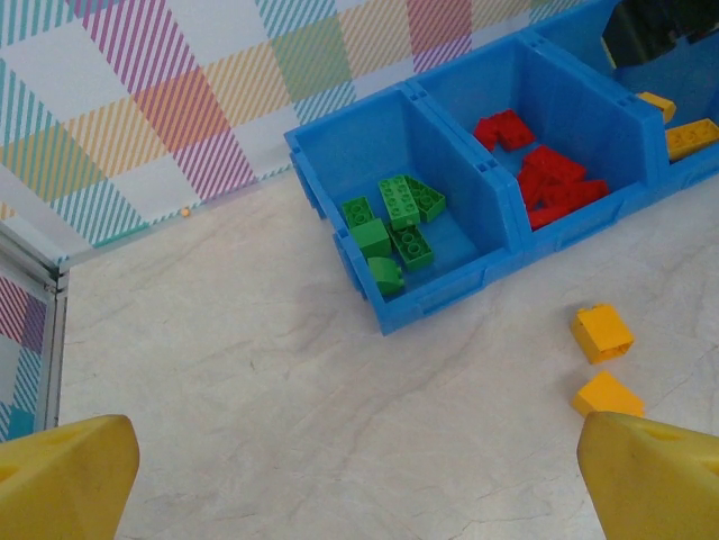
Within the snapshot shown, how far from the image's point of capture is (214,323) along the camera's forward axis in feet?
1.665

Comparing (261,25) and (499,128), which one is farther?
(499,128)

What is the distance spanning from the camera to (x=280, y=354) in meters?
0.467

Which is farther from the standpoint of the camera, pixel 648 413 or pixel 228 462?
pixel 228 462

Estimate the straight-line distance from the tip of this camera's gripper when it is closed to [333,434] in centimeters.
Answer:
33.8

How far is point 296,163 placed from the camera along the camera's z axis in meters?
0.484

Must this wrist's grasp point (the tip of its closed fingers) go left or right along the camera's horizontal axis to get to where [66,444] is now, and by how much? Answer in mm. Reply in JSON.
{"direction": "left", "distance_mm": 50}

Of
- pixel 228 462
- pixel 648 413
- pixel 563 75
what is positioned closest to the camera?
pixel 648 413

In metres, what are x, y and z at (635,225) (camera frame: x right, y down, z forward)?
(0.302, -0.049, 0.467)

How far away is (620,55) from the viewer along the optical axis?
41.9 cm

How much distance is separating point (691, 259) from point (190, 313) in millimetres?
540

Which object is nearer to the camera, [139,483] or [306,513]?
[306,513]

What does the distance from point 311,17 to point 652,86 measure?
0.429 m

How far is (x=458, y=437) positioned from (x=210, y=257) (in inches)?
14.50

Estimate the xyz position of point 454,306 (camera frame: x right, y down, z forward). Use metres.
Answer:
(0.105, 0.036, 0.457)

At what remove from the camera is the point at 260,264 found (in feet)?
1.780

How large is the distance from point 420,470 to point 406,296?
0.498 feet

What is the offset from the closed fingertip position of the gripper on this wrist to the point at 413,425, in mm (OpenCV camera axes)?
(54, 104, 305)

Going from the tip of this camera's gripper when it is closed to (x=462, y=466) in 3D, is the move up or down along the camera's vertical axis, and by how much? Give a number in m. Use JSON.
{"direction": "down", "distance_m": 0.130}

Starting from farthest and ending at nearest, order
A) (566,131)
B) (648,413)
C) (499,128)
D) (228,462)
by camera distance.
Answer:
(499,128), (566,131), (228,462), (648,413)

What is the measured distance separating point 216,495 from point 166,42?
47.3cm

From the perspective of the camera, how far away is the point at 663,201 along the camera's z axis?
0.476 m

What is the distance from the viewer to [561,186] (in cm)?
48.5

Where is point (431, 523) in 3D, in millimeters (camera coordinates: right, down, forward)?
(64, 203, 352)

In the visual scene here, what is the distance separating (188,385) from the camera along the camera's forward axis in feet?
1.539

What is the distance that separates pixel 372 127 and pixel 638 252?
0.317m

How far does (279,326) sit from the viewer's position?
0.487m
